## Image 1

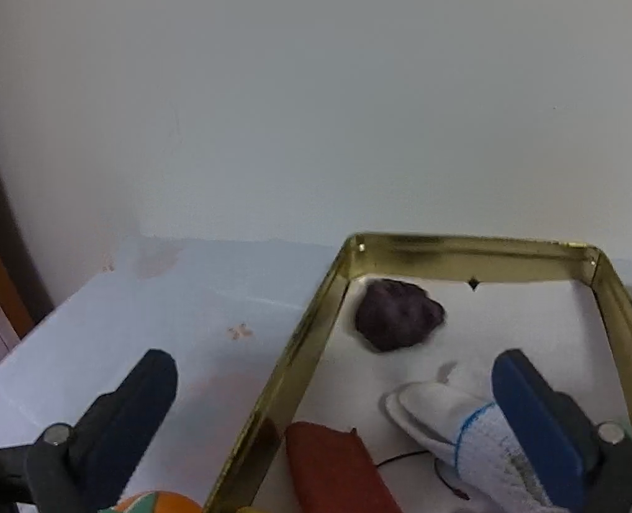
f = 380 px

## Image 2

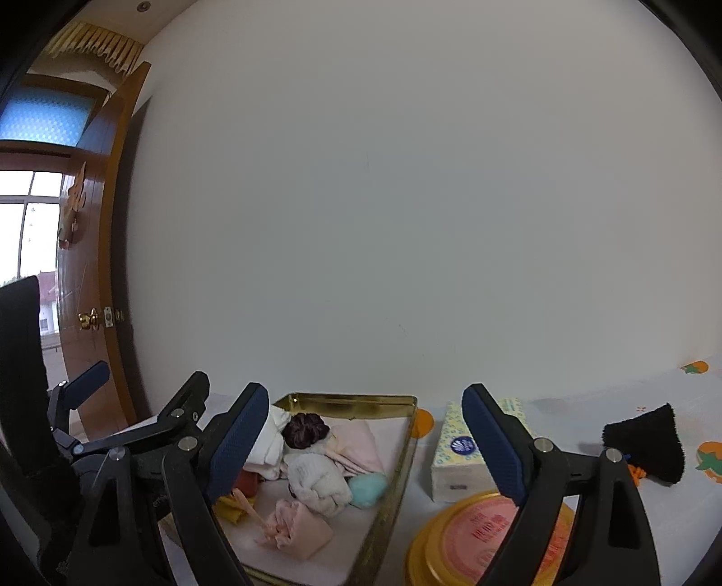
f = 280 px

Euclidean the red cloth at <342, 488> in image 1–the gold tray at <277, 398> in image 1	2 inches
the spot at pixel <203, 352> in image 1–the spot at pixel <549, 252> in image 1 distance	10 inches
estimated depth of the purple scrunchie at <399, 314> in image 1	9 inches
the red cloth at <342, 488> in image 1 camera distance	5 inches
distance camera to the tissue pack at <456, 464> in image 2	8 inches
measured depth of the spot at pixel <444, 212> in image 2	15 inches
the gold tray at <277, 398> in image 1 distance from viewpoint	7 inches
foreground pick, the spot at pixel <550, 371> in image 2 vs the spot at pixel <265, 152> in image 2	the spot at pixel <550, 371> in image 2
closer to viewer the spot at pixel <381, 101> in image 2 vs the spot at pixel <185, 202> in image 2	the spot at pixel <381, 101> in image 2
